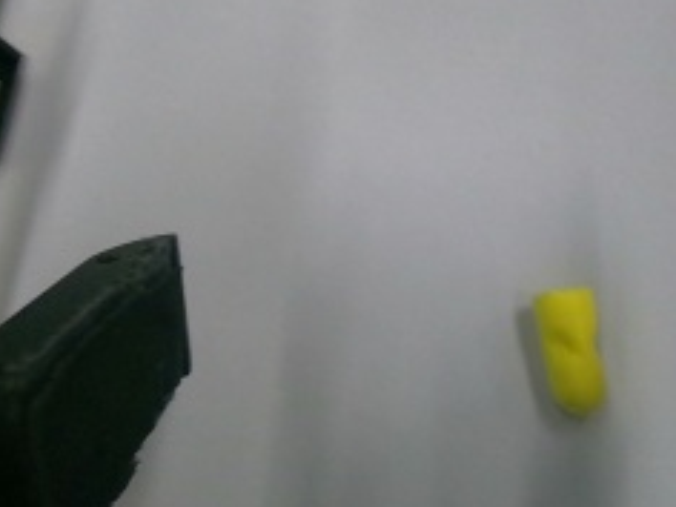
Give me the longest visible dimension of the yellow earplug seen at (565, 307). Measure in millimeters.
My estimate is 25 millimeters.

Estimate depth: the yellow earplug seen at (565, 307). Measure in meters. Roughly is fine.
It's 0.13 meters away.

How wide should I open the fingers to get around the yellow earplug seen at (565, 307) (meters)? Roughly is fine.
0.01 meters

